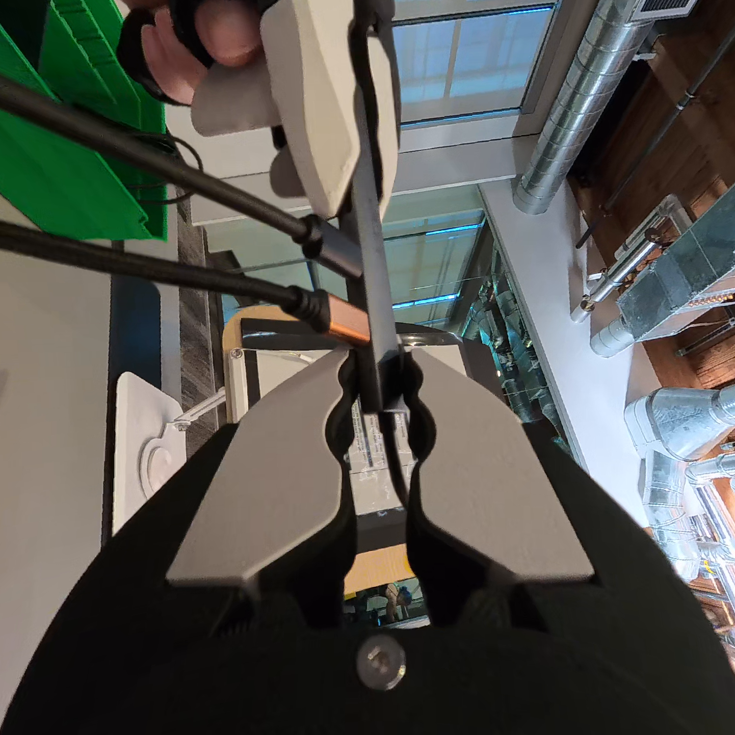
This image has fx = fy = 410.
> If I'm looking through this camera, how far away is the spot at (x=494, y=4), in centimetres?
~268.8 cm.
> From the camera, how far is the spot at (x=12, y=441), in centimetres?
~32.7 cm.
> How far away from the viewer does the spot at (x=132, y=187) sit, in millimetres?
~445 mm.
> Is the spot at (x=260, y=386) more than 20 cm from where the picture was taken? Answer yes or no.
Yes.
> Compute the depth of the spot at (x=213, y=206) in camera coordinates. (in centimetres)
~336.1 cm.
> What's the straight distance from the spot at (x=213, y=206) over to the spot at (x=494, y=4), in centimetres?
~240.9 cm.
